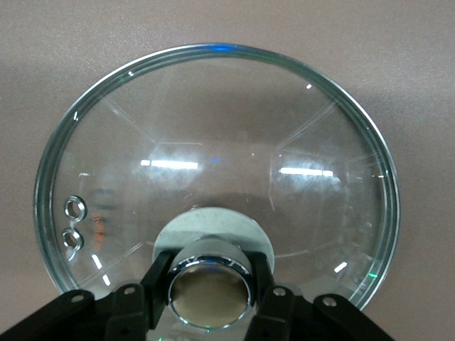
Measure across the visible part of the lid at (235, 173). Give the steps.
Real size ≈ 23.1 cm
Endpoints: (40, 166), (395, 180)
Apparent size = √((395 - 40)² + (180 - 166)²) = 355 px
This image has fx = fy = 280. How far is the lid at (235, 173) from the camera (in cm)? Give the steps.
Distance = focal length × real size / apparent size = 280 × 23.1 / 355 = 18.2 cm
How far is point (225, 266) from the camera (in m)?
0.129
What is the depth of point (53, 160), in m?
0.175
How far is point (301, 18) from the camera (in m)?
0.155
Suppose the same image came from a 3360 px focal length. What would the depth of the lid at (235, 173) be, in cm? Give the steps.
Distance = focal length × real size / apparent size = 3360 × 23.1 / 355 = 218.6 cm
